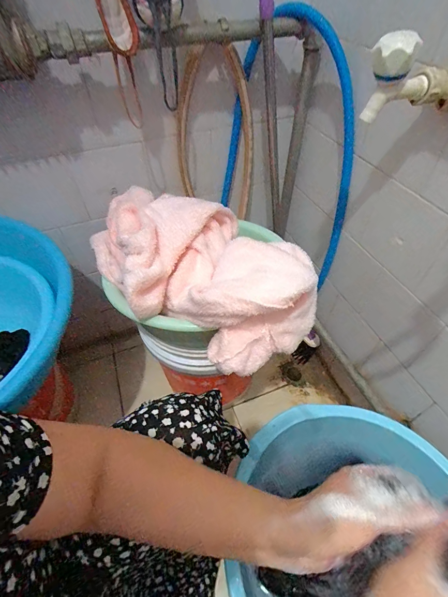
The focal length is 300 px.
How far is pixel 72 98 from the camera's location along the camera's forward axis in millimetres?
568

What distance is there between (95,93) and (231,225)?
0.351 metres

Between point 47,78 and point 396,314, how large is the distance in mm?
758

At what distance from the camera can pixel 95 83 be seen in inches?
20.83

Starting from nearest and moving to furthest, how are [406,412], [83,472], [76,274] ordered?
[83,472] < [406,412] < [76,274]

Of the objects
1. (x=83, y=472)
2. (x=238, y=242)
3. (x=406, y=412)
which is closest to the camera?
(x=83, y=472)

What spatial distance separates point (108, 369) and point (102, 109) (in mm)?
718

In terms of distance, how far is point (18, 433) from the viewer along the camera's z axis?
240mm

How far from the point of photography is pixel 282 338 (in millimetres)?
444

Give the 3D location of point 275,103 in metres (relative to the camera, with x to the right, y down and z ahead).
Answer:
(0.104, -0.396, 0.613)

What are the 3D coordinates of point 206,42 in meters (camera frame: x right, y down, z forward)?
(-0.029, -0.428, 0.504)

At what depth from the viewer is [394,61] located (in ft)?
1.043

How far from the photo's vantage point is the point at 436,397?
559 mm

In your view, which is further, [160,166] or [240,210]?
[240,210]

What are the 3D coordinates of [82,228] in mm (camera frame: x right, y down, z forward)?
(-333, -164, 711)

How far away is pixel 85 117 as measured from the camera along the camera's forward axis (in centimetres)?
64.7

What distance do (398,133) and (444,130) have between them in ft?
0.232

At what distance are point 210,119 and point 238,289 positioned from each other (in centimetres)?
43.9

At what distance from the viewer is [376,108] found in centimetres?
36.2

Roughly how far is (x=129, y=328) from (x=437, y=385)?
806mm

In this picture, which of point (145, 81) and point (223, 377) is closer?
point (145, 81)

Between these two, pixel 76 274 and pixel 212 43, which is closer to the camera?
pixel 212 43

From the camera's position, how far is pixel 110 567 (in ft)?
1.086
